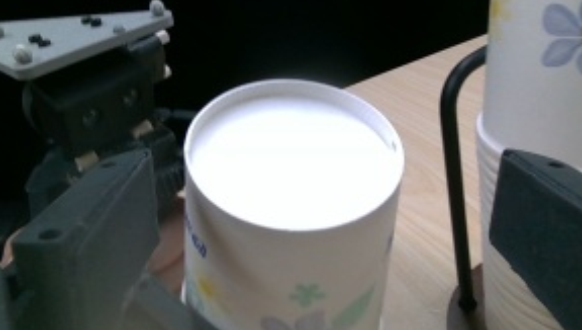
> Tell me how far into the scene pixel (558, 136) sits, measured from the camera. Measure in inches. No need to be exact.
approx. 5in
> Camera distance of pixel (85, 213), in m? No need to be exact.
approx. 0.07m
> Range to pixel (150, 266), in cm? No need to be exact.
approx. 20cm
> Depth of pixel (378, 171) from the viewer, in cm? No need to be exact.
approx. 11cm
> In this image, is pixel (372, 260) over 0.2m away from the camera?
nope
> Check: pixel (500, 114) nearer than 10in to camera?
yep
